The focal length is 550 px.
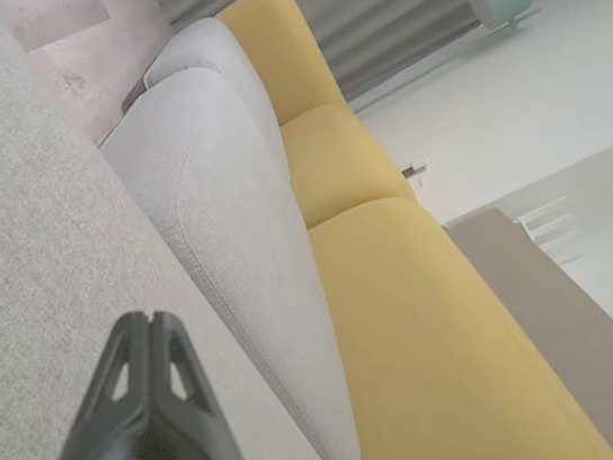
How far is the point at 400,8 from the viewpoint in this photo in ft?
11.860

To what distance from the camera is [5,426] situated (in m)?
0.158

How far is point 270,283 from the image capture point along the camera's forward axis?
2.488ft

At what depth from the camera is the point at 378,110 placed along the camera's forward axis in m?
3.383

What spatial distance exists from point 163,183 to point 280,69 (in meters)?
2.216

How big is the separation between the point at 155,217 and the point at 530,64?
266.5cm

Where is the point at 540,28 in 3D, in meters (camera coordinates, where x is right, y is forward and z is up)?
(1.125, 3.250, 0.996)

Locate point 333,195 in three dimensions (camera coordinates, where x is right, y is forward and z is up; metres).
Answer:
(0.076, 1.870, 0.107)

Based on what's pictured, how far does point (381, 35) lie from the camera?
366.0cm

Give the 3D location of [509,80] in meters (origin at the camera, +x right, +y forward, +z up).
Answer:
(0.869, 2.863, 0.660)

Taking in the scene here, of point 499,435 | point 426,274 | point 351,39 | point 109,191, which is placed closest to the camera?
point 109,191

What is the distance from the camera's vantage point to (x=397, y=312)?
1.255 meters

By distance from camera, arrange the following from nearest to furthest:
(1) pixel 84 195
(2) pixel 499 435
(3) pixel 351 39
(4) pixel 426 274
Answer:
1. (1) pixel 84 195
2. (2) pixel 499 435
3. (4) pixel 426 274
4. (3) pixel 351 39

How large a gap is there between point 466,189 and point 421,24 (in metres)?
1.817

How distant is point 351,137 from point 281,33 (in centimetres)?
80.4

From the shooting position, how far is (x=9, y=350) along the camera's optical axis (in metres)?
0.176

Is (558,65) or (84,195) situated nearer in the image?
(84,195)

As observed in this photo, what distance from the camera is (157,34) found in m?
2.815

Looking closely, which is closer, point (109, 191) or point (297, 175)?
point (109, 191)

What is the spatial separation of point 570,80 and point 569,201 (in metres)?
0.734

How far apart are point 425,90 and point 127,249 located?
10.335ft

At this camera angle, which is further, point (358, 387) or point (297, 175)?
point (297, 175)

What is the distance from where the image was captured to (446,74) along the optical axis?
131.13 inches
